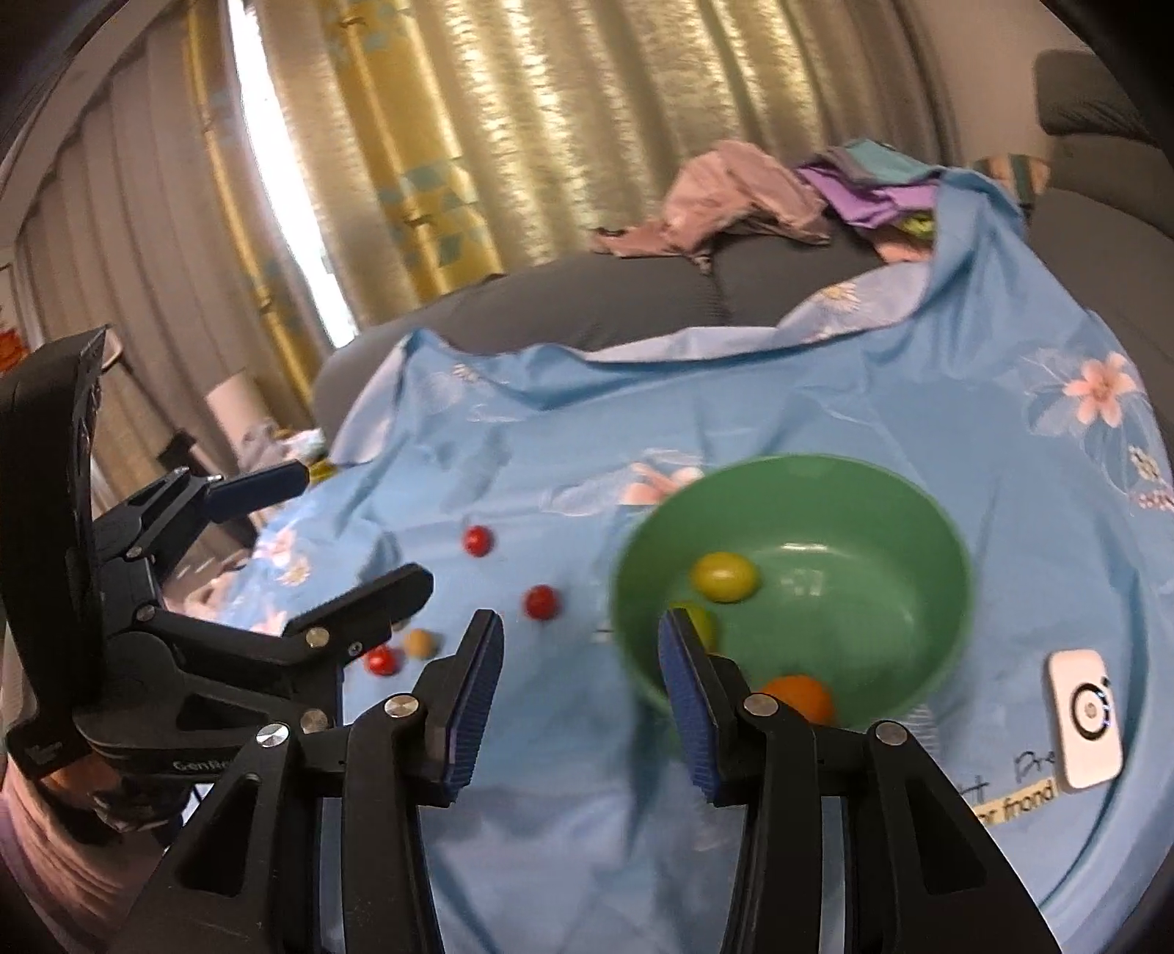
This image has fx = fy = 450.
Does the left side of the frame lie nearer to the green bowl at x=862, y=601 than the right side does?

no

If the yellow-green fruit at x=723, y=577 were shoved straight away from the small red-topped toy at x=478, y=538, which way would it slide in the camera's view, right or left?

right

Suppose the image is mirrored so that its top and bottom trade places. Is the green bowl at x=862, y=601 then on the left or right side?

right

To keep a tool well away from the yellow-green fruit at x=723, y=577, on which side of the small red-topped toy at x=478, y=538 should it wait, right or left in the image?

left

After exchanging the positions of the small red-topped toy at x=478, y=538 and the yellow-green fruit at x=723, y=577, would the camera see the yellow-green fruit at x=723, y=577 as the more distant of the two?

yes

